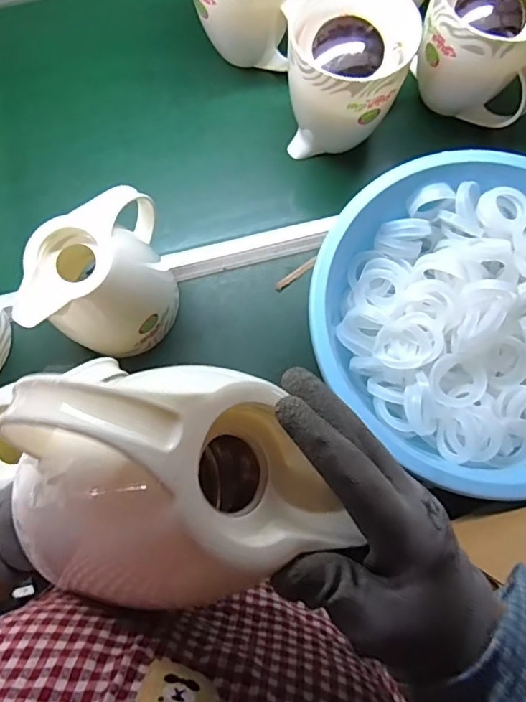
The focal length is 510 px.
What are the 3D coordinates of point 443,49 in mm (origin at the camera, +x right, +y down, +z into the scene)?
(224, -375, 595)

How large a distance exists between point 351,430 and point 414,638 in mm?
97

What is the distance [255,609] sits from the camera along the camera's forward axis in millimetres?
360

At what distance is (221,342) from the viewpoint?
0.685 meters

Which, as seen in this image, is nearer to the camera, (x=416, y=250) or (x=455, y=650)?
(x=455, y=650)

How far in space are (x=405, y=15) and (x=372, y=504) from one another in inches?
22.75

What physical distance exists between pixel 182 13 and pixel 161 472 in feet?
2.696

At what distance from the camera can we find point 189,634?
0.312 metres

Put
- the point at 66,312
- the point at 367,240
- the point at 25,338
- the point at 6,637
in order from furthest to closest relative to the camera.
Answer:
the point at 25,338 → the point at 367,240 → the point at 66,312 → the point at 6,637

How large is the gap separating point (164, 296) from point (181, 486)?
0.411 m

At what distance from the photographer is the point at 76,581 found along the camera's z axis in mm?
327

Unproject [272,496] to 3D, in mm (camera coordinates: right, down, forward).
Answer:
(5, 76, 278)

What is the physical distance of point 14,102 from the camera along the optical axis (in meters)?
0.741

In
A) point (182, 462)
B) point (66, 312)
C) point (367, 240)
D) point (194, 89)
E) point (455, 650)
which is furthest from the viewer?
point (194, 89)

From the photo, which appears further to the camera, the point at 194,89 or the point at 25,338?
the point at 194,89

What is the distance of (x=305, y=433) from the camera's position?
0.807ft

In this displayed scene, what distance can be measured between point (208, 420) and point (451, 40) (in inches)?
22.69

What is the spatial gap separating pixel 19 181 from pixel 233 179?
316 mm

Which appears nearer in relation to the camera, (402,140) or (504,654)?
(504,654)

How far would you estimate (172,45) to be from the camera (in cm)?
77.4

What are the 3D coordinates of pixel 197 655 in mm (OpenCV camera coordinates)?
(-35, 164, 294)

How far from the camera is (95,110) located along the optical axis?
2.461ft

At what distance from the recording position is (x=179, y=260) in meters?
0.692
